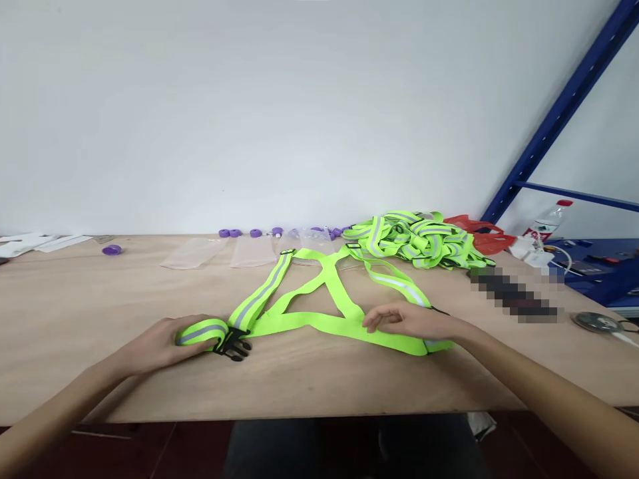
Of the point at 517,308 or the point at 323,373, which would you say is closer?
the point at 323,373

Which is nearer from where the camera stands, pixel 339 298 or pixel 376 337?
pixel 376 337

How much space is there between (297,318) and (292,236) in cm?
39.7

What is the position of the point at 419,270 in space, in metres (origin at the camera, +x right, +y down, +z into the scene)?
(0.269, 0.111, 0.570)

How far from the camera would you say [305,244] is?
59.3 centimetres

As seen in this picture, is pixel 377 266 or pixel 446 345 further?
pixel 377 266

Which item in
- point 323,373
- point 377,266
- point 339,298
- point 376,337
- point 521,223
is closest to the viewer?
point 323,373

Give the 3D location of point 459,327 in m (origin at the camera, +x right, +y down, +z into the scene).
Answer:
(0.197, 0.164, 0.299)

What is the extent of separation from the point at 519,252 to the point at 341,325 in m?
0.72

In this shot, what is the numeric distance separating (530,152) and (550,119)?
0.330 feet

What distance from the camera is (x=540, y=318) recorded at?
439 millimetres

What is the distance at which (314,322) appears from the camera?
385mm

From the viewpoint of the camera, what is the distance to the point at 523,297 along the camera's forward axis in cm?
46.8

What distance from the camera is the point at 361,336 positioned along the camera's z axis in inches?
14.32

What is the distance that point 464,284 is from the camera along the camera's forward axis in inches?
21.75

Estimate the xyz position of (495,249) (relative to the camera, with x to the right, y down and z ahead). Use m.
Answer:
(0.556, 0.041, 0.671)

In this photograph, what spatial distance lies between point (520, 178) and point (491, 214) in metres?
0.17

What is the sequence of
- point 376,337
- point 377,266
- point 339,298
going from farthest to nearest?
point 377,266
point 339,298
point 376,337

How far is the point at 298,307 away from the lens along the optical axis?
16.63 inches

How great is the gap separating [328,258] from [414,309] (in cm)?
25.9

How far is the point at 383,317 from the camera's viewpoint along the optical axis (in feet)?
1.23

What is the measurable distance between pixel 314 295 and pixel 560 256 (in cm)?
85.8

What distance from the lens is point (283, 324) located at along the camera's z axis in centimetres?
38.4
